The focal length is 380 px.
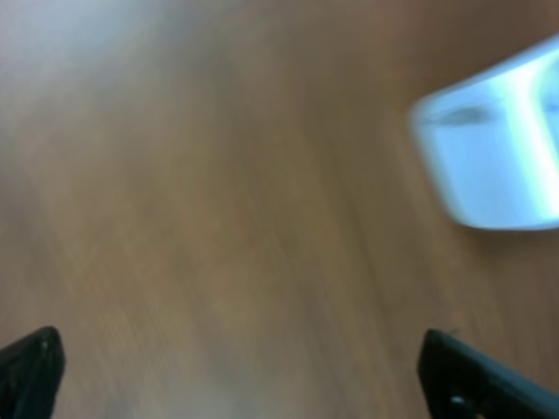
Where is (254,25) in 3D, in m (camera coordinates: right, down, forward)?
(-0.014, -0.104, 0.211)

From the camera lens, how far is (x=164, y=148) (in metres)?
0.194

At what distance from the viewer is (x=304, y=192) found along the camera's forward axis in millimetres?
224

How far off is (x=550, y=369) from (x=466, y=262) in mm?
116

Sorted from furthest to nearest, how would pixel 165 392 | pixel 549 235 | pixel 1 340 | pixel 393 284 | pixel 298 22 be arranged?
pixel 549 235 → pixel 393 284 → pixel 298 22 → pixel 165 392 → pixel 1 340

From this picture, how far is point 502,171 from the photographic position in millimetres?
209

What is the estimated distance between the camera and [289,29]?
219 mm

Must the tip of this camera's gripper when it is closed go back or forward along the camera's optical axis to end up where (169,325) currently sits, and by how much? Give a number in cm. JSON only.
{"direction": "forward", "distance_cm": 10.3}

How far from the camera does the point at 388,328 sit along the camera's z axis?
0.814ft

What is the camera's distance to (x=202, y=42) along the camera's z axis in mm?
200

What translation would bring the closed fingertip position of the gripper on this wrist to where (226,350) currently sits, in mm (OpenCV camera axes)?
(-20, 44, 114)

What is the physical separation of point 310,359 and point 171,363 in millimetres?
82

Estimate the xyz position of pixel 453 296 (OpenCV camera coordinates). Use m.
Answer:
(0.116, 0.059, 0.267)

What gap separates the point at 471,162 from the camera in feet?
0.725

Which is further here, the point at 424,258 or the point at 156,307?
the point at 424,258

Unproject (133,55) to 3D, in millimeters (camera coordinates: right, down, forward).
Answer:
(-75, -80, 187)

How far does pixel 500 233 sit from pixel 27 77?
12.12 inches

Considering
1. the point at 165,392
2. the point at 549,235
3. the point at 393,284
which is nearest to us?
the point at 165,392

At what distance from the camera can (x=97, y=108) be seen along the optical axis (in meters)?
0.181

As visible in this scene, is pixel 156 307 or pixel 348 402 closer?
pixel 156 307

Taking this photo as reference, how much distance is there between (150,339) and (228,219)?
76 mm

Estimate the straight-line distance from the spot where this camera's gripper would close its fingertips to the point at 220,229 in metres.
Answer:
0.117

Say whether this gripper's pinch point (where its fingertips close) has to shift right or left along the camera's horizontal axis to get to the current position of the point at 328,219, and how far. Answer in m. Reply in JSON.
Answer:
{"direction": "right", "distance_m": 0.039}

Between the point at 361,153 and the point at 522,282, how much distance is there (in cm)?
16.0

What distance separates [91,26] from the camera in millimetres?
179

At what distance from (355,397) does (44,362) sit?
0.205m

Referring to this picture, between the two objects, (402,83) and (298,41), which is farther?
(402,83)
